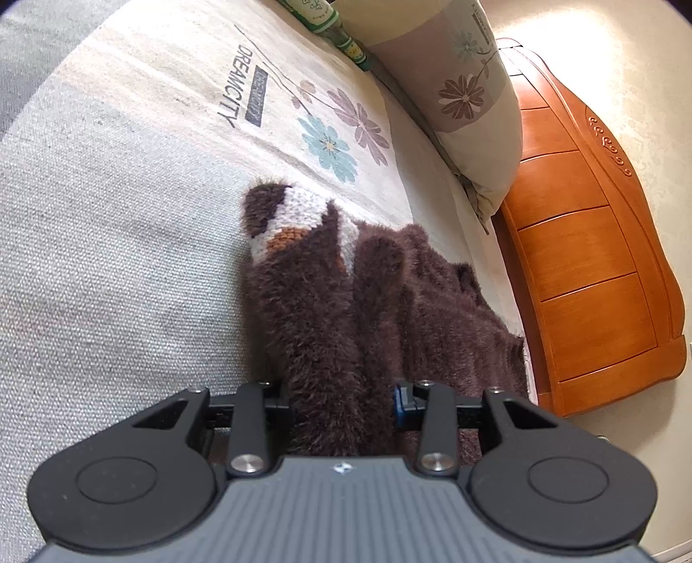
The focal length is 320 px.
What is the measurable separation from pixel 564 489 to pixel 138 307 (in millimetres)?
130

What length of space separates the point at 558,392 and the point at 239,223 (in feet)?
3.201

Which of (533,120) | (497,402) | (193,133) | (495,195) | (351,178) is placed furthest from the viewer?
(533,120)

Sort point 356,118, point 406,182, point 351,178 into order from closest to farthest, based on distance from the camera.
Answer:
point 351,178, point 356,118, point 406,182

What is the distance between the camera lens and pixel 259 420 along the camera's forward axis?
0.078 meters

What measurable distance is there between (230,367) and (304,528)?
8.3 cm

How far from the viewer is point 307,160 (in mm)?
222

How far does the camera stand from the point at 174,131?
12.9cm

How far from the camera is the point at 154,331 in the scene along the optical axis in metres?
0.097

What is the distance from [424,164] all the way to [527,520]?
1.675 ft

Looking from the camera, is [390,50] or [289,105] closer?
[289,105]

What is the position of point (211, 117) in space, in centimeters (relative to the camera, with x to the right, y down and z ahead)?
(-7.4, -9.6, 15.4)

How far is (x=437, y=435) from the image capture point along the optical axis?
72 millimetres

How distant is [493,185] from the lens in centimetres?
71.1

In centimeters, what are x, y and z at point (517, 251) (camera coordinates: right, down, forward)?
(56.9, -12.1, 95.6)

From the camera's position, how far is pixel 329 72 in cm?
31.8

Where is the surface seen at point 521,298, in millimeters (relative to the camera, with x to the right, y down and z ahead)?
(558, 31, 914)

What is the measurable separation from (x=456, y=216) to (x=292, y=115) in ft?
1.268

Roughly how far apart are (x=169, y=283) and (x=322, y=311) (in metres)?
0.058

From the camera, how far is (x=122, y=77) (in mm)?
102

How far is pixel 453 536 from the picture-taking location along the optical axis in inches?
1.61

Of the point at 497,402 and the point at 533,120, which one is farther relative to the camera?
the point at 533,120

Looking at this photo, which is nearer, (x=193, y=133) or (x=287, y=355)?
(x=287, y=355)
